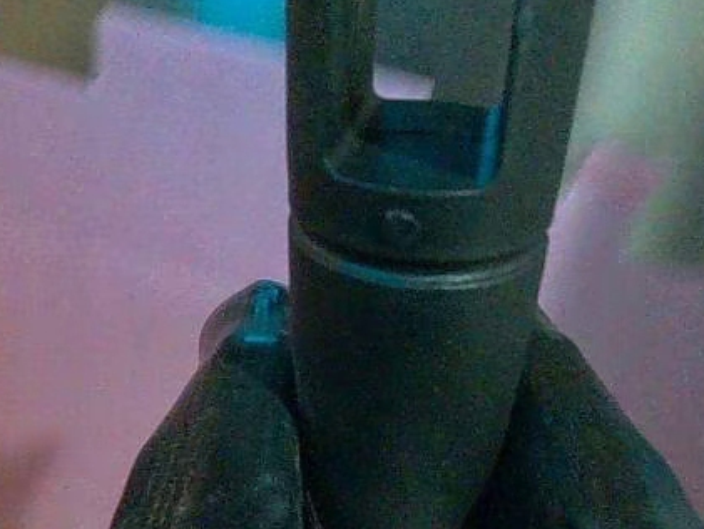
I want to know how far point 285,362 is from the camera.

73 millimetres

distance point 285,362 and point 480,390

22 millimetres

What's the distance from my viewpoint to point 524,461?

66 millimetres

